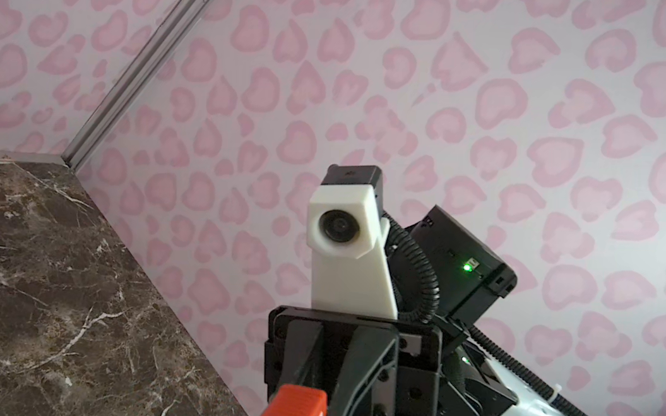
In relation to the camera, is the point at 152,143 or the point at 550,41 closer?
the point at 550,41

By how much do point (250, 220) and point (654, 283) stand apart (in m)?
0.628

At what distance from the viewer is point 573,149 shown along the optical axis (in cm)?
75.4

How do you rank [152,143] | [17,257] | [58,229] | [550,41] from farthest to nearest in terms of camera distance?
[152,143], [550,41], [58,229], [17,257]

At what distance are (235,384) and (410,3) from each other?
0.704 metres

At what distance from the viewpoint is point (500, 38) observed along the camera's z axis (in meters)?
0.751

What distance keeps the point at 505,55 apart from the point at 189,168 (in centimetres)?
54.4

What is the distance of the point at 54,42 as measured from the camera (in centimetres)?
57.9

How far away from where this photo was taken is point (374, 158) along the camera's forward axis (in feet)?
2.538

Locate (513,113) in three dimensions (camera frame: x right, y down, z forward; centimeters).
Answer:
(26.1, -12.7, 75.7)

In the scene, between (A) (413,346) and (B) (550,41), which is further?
(B) (550,41)

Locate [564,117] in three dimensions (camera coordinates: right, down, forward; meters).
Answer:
(0.327, -0.118, 0.752)

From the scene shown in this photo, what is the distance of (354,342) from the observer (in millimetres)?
224

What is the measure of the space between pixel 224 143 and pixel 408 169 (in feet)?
1.075

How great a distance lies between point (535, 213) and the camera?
762mm

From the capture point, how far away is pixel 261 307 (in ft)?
2.636

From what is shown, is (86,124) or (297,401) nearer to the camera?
(297,401)

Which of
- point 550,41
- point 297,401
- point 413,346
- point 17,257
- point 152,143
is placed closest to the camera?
point 297,401

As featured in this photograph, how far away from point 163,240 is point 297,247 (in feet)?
0.902

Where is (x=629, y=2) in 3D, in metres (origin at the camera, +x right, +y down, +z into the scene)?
(0.388, -0.254, 0.737)

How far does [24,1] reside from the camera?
0.497 m

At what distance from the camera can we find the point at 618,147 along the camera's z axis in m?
0.749

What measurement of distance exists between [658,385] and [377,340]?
0.731 metres
